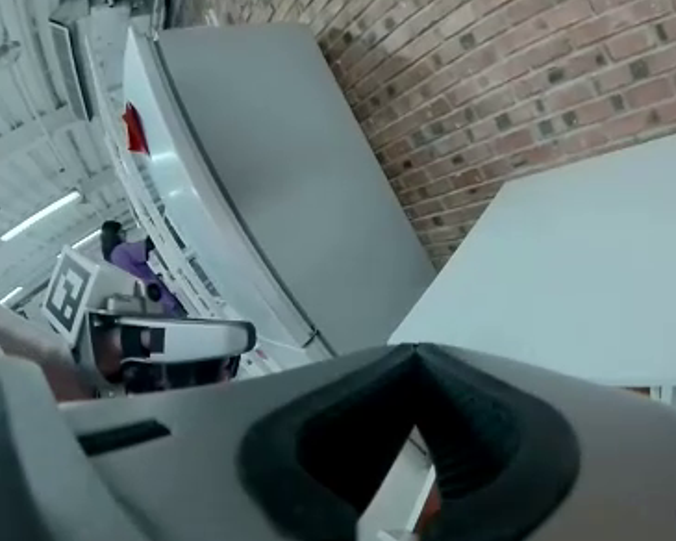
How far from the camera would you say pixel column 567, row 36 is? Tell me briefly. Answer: 13.3in, roughly.
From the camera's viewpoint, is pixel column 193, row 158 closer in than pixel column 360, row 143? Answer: yes
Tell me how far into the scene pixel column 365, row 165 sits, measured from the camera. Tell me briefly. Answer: Roughly 33.8in.
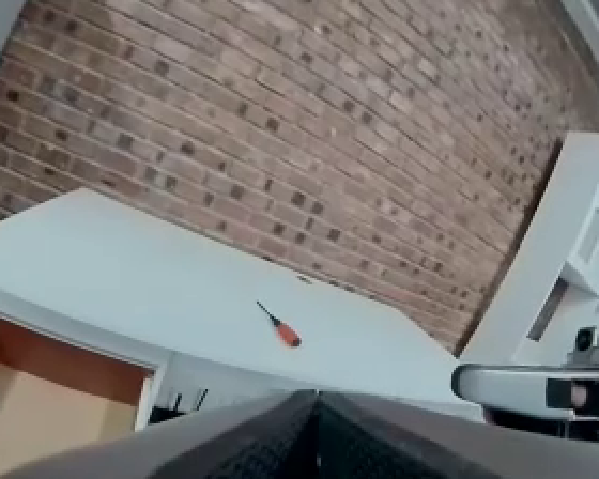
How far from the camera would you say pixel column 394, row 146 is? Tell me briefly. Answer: 44.5in, roughly.
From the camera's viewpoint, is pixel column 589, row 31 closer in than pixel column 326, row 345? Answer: no
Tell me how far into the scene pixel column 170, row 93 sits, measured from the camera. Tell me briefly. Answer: Roughly 33.9in.
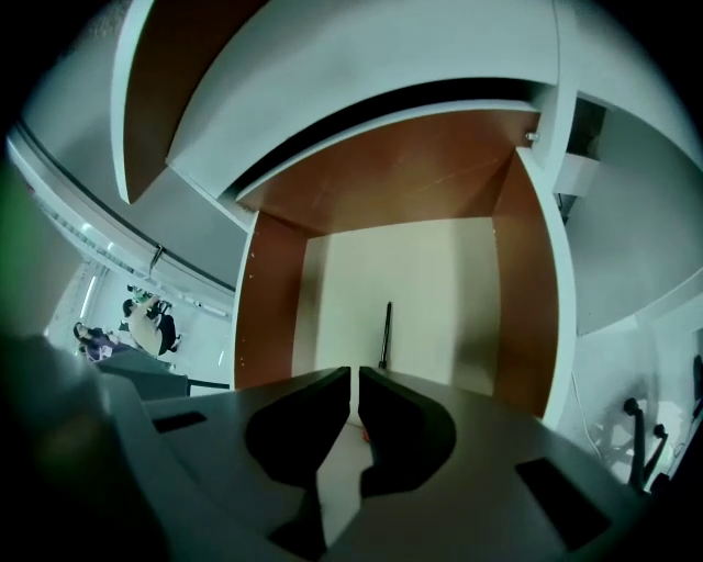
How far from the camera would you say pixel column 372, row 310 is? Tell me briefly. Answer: 7.7in, roughly.
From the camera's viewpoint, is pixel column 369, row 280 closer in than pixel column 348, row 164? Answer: no
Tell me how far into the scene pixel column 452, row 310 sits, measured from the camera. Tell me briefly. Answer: Roughly 6.2in.
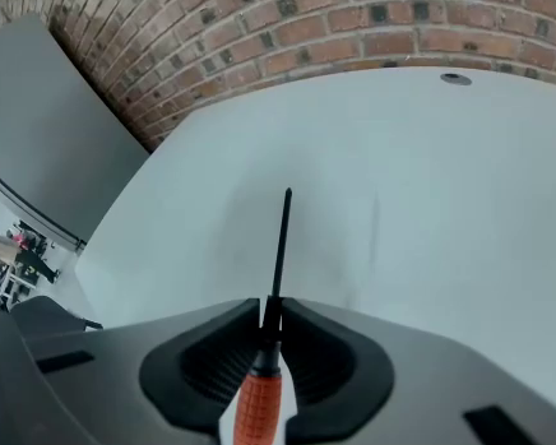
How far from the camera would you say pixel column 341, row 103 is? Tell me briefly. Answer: 11.5in, roughly.
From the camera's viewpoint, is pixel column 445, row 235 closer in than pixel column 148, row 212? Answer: yes
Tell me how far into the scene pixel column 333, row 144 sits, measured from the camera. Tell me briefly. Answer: Roughly 9.6in.
